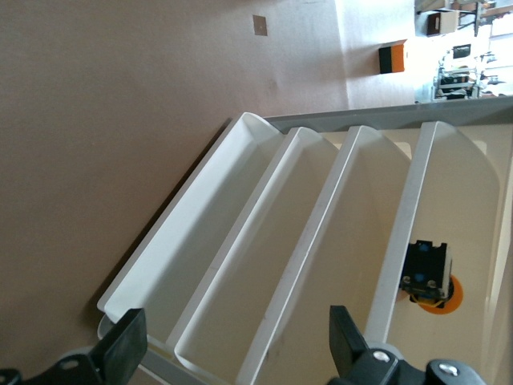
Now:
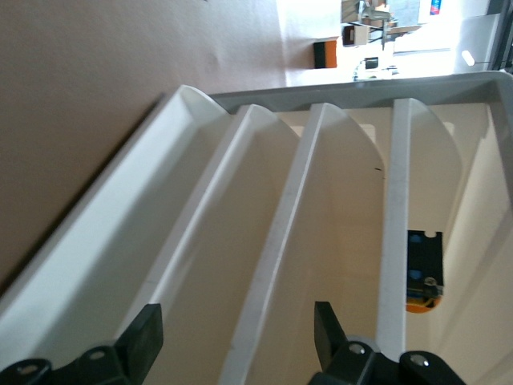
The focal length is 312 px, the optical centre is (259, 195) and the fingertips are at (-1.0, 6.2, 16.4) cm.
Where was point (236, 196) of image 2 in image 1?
[283, 203]
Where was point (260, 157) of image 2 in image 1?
[308, 167]
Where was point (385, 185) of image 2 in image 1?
[400, 201]
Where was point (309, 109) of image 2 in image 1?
[348, 131]
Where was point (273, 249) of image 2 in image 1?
[302, 249]
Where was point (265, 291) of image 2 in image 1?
[293, 281]
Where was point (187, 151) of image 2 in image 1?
[248, 164]
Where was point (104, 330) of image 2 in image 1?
[180, 301]
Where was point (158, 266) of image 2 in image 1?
[218, 257]
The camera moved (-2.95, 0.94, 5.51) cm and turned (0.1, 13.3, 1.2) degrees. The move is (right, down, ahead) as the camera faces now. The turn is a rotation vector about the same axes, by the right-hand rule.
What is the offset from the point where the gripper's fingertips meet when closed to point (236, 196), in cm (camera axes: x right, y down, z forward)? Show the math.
Same point in image 1: (283, 203)
Lens distortion: small
Without the rotation = (283, 203) rotated by (-0.1, -13.3, -1.2) degrees = (210, 204)
Disparity in x = 210 - 236 = -26 px
Pixels from centre = 210 - 259 = -49 px
Depth = (focal length * move right - pixels from centre * move ahead) / disparity = (312 * (-2.95) - (-49) * 5.51) / (-26) = (-920.4 - (-269.99)) / (-26) = -650.41 / (-26) = 25.0 cm
Right of the camera = (x - centre x) * depth / focal length = (236 - 259) * 25.0 / 312 = -1.8 cm
Down from the camera = (y - centre y) * depth / focal length = (196 - 195) * 25.0 / 312 = 0.1 cm
Offset = (right, down, depth) - fingertips = (-1.8, 0.1, 25.0) - (-1.0, 6.2, 16.4) = (-0.8, -6.1, 8.6) cm
Would the fingertips close on that exact spot? no
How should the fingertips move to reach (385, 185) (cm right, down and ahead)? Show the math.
Same point in image 1: (400, 201)
Lens distortion: small
Without the rotation = (400, 201) rotated by (-0.1, -13.3, -1.2) degrees = (320, 199)
Disparity in x = 320 - 385 = -65 px
Pixels from centre = 320 - 259 = 61 px
Depth = (focal length * move right - pixels from centre * move ahead) / disparity = (312 * (-2.95) - 61 * 5.51) / (-65) = (-920.4 - 336.11) / (-65) = -1256.51 / (-65) = 19.3 cm
Right of the camera = (x - centre x) * depth / focal length = (385 - 259) * 19.3 / 312 = 7.8 cm
Down from the camera = (y - centre y) * depth / focal length = (185 - 195) * 19.3 / 312 = -0.6 cm
Offset = (right, down, depth) - fingertips = (7.8, -0.6, 19.3) - (-1.0, 6.2, 16.4) = (8.8, -6.8, 2.9) cm
Would the fingertips close on that exact spot? no
